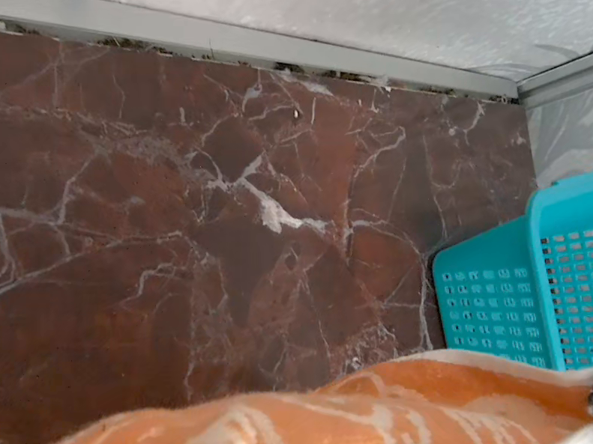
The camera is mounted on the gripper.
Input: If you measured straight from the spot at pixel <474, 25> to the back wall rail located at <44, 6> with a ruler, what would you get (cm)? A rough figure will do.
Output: 39 centimetres
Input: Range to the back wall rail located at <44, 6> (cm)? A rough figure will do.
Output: 29 centimetres
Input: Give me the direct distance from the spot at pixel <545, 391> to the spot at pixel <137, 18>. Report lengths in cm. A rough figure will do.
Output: 30 centimetres
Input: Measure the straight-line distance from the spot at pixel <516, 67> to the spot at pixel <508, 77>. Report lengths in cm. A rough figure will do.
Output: 3 centimetres
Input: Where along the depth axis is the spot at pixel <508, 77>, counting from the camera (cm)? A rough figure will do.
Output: 70 centimetres
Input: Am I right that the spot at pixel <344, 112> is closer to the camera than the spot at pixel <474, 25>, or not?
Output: yes
